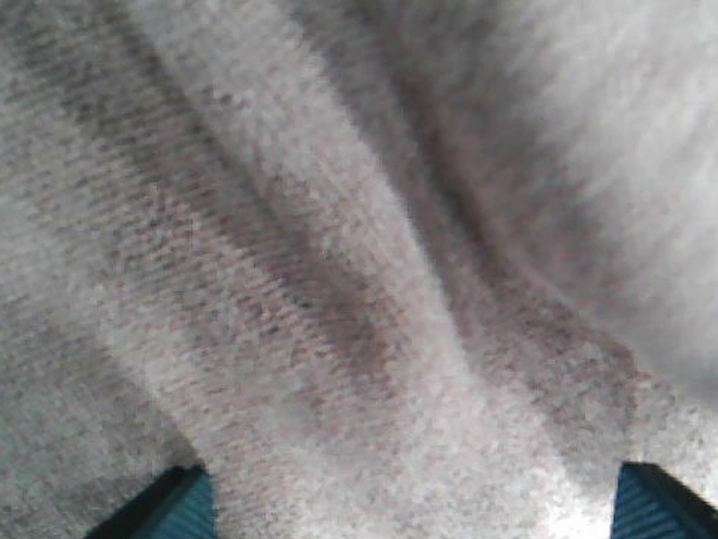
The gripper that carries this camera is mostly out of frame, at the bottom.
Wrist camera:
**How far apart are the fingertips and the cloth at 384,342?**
3.1 cm

